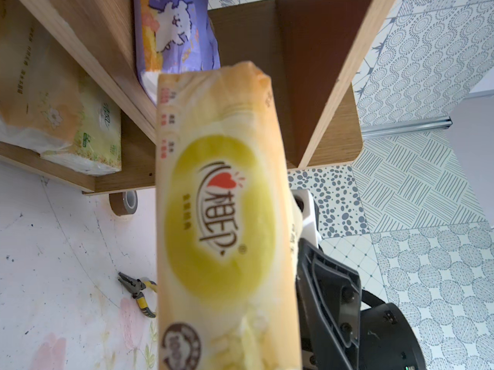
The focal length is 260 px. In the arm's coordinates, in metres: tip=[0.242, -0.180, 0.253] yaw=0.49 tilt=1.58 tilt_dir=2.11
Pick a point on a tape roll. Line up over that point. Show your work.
Tape roll: pixel (123, 201)
Spot straight below the gripper: left of the picture
Error right in the picture ≈ 0.063 m
Error up in the picture ≈ 0.350 m
Picture right, in the arm's axes = (cos(yaw), sin(yaw)) = (cos(0.49), sin(0.49)) = (0.882, 0.471)
Picture up, in the arm's axes = (-sin(yaw), cos(yaw)) = (-0.471, 0.882)
Move = error right * picture right + error up * picture up = 0.063 * (0.882, 0.471) + 0.350 * (-0.471, 0.882) = (-0.109, 0.338) m
New position = tip + move = (0.242, -0.180) + (-0.109, 0.338) = (0.133, 0.158) m
Distance to move = sqrt((-0.109)^2 + 0.338^2) = 0.355 m
Lined up before moving (within 0.02 m)? 0.355 >= 0.02, so no
